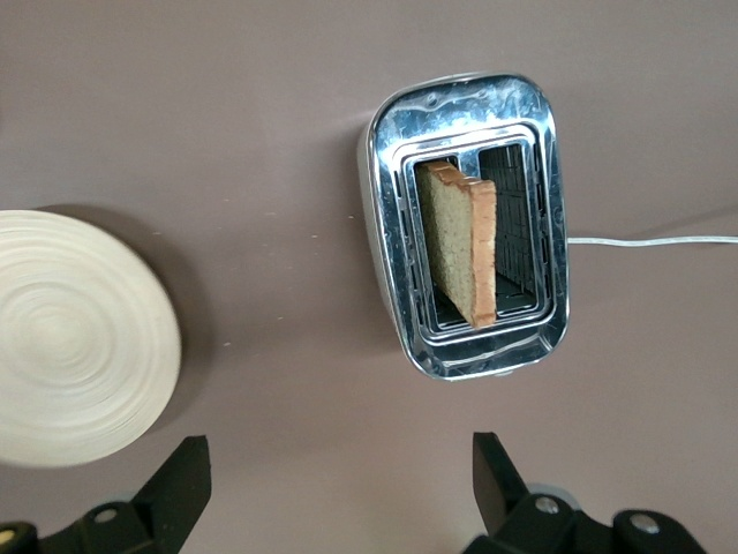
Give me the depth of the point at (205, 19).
About 46.5 cm
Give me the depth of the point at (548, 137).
About 34.8 cm
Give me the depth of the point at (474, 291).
About 33.4 cm
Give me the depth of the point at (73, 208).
About 49.8 cm
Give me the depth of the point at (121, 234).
About 51.0 cm
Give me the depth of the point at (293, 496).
About 60.8 cm
